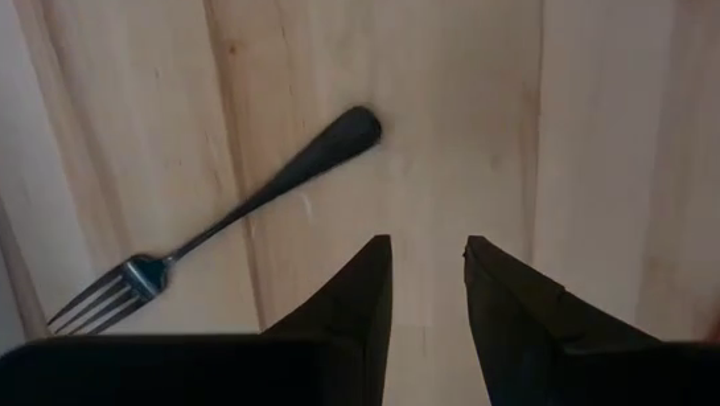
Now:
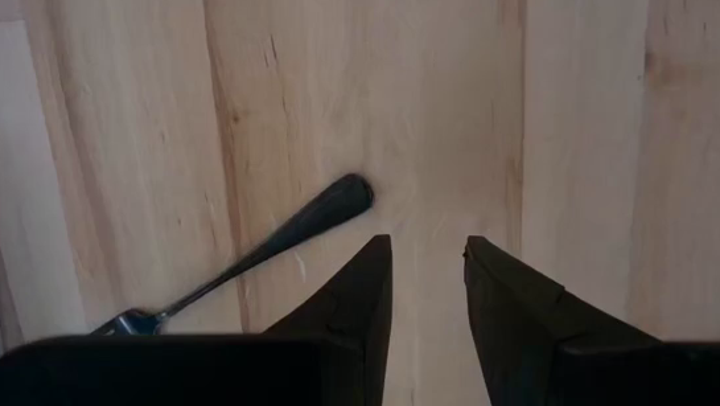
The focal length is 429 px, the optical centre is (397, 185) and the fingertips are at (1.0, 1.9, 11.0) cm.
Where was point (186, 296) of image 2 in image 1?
[192, 239]
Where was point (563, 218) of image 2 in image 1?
[581, 154]
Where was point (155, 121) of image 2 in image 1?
[146, 55]
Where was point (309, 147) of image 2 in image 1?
[312, 79]
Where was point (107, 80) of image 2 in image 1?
[92, 11]
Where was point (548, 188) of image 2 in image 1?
[566, 121]
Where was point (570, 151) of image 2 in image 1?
[590, 80]
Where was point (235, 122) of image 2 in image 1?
[232, 54]
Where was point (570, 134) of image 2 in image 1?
[591, 61]
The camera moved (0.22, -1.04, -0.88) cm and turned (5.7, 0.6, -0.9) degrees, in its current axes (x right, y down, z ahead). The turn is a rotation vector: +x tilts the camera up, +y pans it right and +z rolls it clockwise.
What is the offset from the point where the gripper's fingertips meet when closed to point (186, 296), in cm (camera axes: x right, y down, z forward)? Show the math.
Same point in image 1: (192, 239)
Lens distortion: small, but the point shifts too little to triangulate reliably
Estimated depth ≈ 22.0 cm
Right of the camera ≈ -11.0 cm
Down from the camera ≈ 5.8 cm
From the fingertips = (right, down, depth) - fingertips = (-11.0, 5.8, 22.0) - (1.0, 1.9, 11.0) = (-12.0, 3.9, 11.0) cm
Between the fingers? no
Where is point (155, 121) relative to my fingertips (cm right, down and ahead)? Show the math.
Same point in image 1: (146, 55)
Lens distortion: small
Without the rotation = (146, 55) rotated by (-5.7, -0.6, 0.9) degrees = (148, 96)
Shift in y = 96 - 121 = -25 px
Pixels from centre = 96 - 185 = -89 px
Depth = (focal length × move down - pixels from centre × move ahead) / shift = (429 × (-1.04) - (-89) × (-0.88)) / (-25) = (-446.16 - 78.32) / (-25) = -524.48 / (-25) = 21.0 cm
Right of the camera ≈ -12.0 cm
Down from the camera ≈ -3.2 cm
From the fingertips = (right, down, depth) - fingertips = (-12.0, -3.2, 21.0) - (1.0, 1.9, 11.0) = (-13.0, -5.1, 10.0) cm
Between the fingers? no
